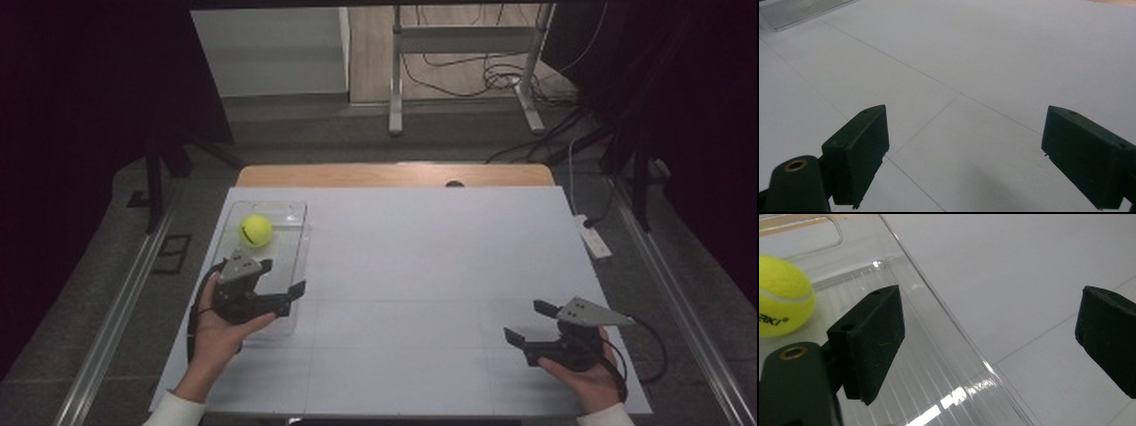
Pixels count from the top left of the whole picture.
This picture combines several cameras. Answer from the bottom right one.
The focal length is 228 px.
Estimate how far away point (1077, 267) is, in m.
0.298
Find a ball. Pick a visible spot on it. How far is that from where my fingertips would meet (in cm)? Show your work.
Where the fingertips would meet: pixel (985, 309), depth ≈ 10.8 cm
Ball: pixel (777, 295), depth ≈ 16.8 cm
Forward = object depth - fingertip depth = 16.8 - 10.8 = 6.0 cm
Right of the fingertips ≈ -15.3 cm
Down from the fingertips ≈ -1.3 cm
Straight-line distance = sqrt(forward^2 + right^2 + down^2) = sqrt(6.0^2 + (-15.3)^2 + (-1.3)^2) = 16.5 cm
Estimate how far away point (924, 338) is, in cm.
21.1
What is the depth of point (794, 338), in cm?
20.4
